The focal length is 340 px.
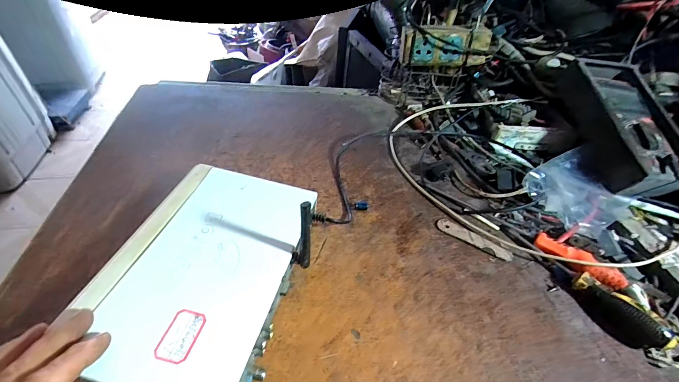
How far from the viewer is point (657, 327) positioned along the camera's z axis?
0.312 m

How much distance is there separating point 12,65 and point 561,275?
227.8 cm

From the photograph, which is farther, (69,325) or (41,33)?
(41,33)

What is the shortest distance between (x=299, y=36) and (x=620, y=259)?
2.169 meters

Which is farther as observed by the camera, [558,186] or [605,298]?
[558,186]

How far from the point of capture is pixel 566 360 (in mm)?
308

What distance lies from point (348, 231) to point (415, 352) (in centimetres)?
14.4

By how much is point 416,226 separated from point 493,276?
0.099 m

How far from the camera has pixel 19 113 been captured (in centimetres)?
155.6

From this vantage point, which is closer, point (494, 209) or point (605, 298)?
point (605, 298)

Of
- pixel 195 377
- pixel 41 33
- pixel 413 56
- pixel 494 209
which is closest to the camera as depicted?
pixel 195 377

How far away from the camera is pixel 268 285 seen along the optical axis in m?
0.289

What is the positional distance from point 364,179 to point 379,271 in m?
0.146

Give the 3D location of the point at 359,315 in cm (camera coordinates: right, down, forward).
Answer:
(1.9, 11.7, 31.8)

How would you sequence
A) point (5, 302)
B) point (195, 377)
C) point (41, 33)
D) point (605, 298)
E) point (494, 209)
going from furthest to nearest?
point (41, 33) > point (494, 209) > point (605, 298) > point (5, 302) > point (195, 377)

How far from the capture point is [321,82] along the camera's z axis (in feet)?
5.674

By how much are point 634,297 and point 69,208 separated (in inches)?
23.79

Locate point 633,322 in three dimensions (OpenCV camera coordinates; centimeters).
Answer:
(28.1, 12.6, 32.3)

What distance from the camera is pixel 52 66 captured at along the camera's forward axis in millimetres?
1983

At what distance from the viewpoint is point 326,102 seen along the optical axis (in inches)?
24.68

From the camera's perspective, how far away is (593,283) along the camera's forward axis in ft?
1.142

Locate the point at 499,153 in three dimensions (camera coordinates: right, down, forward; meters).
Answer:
(0.246, -0.058, 0.520)

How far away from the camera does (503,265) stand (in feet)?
1.249
